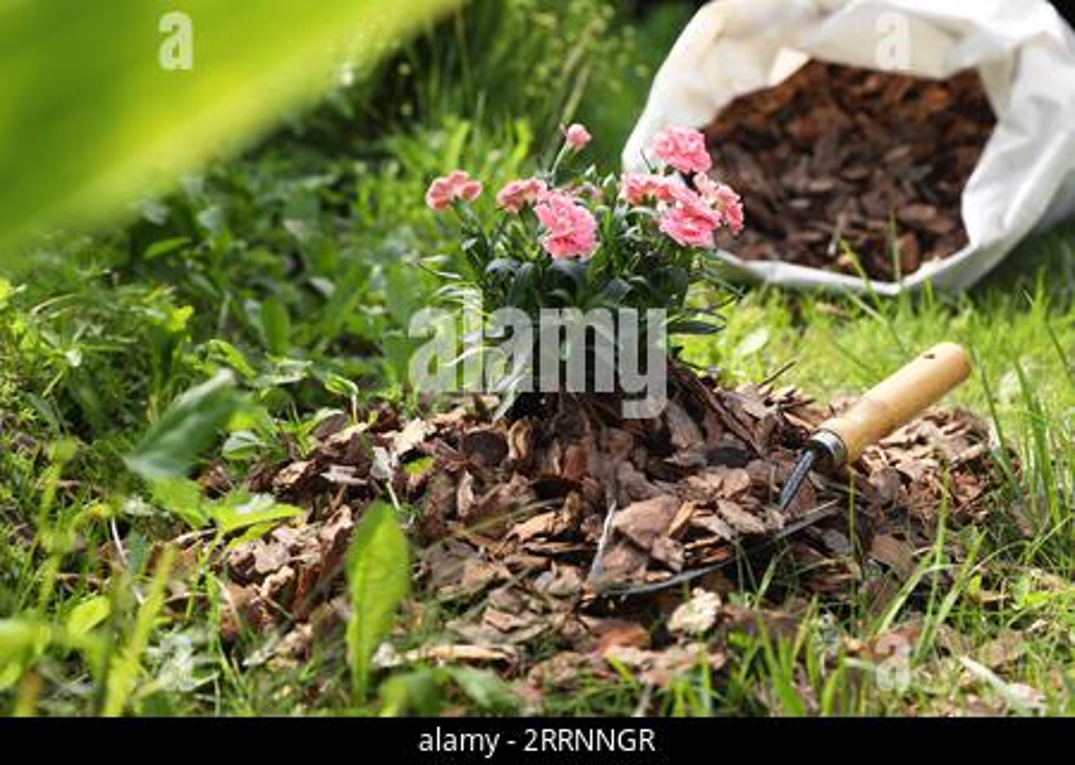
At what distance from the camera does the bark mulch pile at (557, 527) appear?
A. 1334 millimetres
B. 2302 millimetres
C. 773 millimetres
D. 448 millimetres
A
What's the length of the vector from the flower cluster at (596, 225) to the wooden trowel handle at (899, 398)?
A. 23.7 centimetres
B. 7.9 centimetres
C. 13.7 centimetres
A
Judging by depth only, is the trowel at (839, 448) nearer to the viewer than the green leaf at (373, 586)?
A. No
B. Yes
A
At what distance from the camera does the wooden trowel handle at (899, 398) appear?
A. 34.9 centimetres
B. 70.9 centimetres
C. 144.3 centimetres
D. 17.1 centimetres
C
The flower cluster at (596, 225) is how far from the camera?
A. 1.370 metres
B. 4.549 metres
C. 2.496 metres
A
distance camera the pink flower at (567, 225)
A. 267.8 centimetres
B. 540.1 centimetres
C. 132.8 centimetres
C
